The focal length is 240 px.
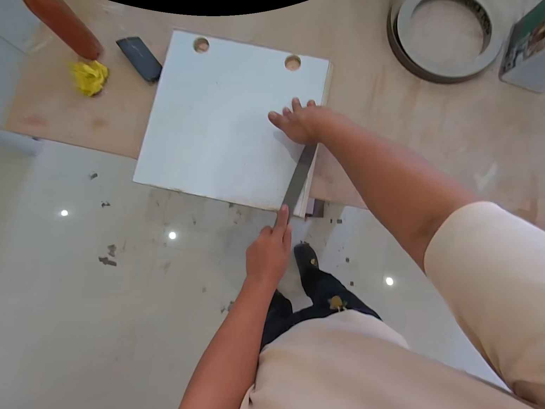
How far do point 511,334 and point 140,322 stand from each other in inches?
62.35

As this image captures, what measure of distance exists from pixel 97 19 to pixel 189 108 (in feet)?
1.065

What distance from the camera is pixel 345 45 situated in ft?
1.769

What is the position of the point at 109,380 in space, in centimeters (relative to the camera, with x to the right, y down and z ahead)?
(-86.7, 93.2, 127.5)

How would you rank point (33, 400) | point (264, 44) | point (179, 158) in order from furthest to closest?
1. point (33, 400)
2. point (264, 44)
3. point (179, 158)

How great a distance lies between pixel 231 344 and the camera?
13.60 inches

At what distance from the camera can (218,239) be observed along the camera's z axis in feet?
4.064

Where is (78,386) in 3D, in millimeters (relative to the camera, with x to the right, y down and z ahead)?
(-1007, 943, 1245)

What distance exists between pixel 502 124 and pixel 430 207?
499 millimetres

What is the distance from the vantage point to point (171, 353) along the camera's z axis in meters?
1.341

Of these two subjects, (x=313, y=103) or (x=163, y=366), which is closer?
(x=313, y=103)

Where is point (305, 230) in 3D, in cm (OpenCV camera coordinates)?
(17.3, 13.3, 125.2)

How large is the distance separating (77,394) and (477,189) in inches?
74.79

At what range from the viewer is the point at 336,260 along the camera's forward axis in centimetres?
124.0

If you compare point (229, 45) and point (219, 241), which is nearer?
point (229, 45)

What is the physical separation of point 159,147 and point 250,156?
0.187 meters

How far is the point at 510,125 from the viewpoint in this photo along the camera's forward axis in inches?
20.55

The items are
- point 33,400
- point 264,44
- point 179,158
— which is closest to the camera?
point 179,158

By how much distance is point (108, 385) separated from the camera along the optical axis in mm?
1273

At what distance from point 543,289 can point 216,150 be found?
49.0cm

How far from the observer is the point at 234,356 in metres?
0.338

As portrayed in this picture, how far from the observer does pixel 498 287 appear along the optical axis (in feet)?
0.522

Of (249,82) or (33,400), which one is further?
(33,400)
